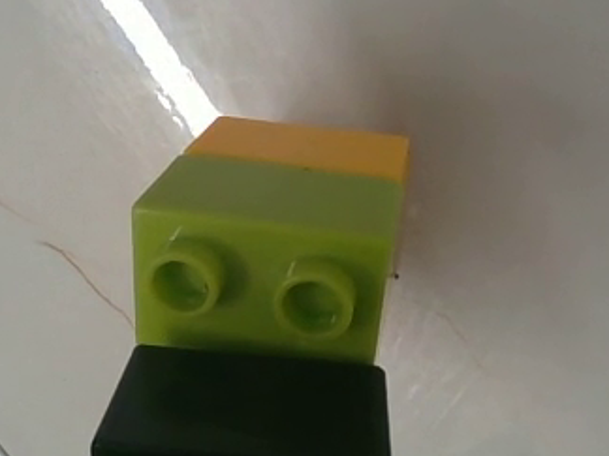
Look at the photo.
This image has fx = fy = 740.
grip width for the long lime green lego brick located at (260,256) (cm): 3.2
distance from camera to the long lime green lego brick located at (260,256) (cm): 9.2
